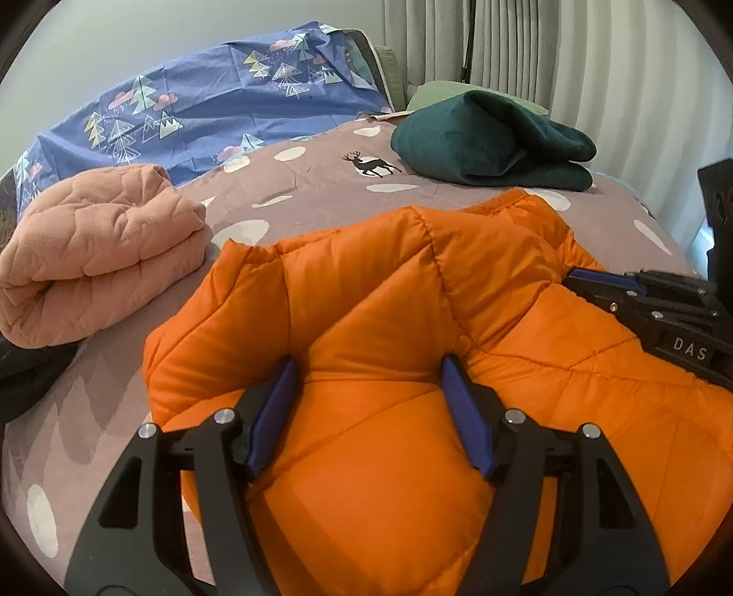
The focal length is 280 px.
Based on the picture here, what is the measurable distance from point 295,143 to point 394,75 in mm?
811

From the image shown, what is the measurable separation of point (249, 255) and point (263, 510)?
0.300 ft

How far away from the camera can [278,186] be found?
1.530 feet

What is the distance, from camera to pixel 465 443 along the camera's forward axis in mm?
77

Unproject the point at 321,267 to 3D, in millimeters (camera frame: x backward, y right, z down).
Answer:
(-106, -16, -9)

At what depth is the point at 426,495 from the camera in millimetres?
61

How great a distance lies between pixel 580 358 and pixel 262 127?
98.3 cm

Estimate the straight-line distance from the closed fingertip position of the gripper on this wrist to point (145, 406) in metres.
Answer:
0.153

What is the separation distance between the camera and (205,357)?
92 mm

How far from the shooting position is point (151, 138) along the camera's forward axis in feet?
1.950

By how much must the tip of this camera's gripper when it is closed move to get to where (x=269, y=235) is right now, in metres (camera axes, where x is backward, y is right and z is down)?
(-0.108, -0.085, -0.084)

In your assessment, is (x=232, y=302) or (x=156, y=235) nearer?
(x=232, y=302)

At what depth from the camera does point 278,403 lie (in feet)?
0.284

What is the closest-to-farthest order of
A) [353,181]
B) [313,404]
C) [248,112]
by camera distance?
[313,404], [353,181], [248,112]

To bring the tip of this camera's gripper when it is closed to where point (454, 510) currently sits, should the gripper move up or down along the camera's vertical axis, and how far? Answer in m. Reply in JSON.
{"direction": "down", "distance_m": 0.025}

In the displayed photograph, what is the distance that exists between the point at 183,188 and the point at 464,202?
64.5 cm

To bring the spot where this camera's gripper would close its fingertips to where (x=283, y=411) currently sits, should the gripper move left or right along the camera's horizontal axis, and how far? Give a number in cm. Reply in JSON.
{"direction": "left", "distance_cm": 2.8}

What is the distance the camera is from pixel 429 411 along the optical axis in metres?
0.091

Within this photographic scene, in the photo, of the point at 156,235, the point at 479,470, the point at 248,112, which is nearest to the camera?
the point at 479,470

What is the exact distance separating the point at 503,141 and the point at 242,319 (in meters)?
0.335

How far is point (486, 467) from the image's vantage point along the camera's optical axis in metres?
0.061

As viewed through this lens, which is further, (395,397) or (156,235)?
(156,235)

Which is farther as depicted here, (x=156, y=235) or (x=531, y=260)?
(x=156, y=235)

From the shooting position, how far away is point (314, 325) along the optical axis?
10.7 centimetres

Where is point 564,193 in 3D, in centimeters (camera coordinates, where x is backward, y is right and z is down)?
(-27.5, 25.0, -12.2)

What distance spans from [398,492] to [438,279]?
7.6 cm

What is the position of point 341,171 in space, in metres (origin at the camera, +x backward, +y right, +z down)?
(-0.486, -0.044, -0.220)
